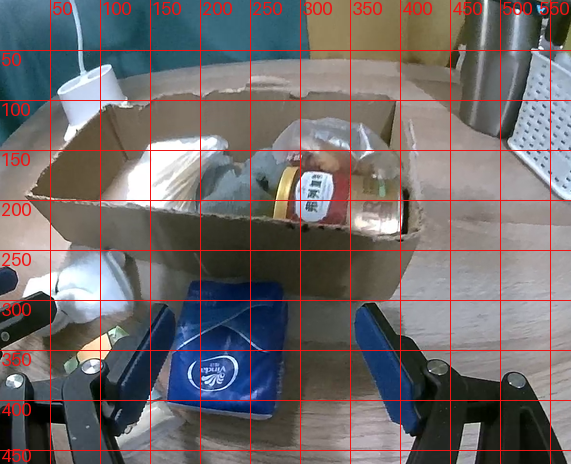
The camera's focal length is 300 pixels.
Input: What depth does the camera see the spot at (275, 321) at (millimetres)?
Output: 150 mm.
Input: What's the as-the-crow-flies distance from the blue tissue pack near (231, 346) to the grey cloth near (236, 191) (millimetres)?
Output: 91 mm.
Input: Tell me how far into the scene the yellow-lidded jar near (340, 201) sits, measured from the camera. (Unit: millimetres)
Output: 140 mm.
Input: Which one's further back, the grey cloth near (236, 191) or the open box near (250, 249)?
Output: The grey cloth.
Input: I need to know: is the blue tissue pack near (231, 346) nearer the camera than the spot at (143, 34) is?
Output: Yes.
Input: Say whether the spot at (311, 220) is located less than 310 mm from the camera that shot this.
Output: Yes.
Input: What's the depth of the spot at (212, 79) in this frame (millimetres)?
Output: 407 mm.
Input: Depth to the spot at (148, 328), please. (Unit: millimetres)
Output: 87 mm.
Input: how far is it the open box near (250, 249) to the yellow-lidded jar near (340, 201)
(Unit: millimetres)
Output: 49 mm.
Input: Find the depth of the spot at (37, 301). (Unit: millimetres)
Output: 115 mm.
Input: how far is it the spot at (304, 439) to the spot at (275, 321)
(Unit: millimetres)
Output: 65 mm.
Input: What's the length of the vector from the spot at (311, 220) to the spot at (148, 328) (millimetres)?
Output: 86 mm.
